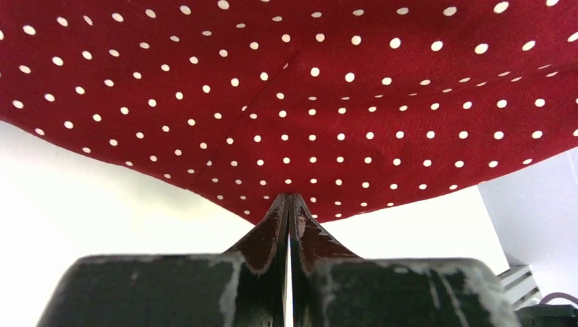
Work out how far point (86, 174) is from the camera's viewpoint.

Around 231 mm

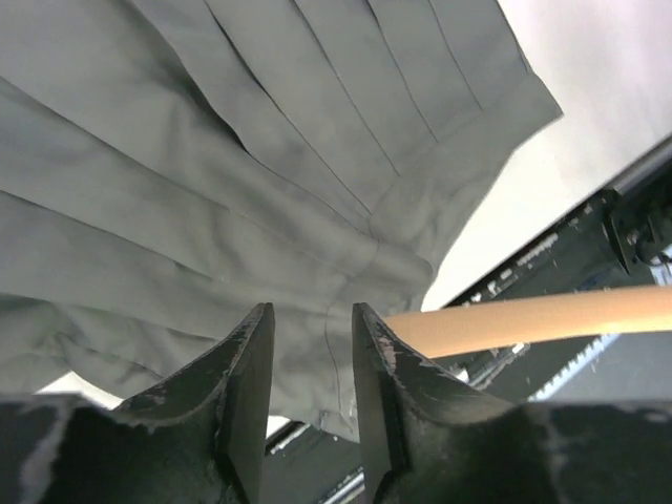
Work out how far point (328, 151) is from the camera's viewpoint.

Around 301 mm

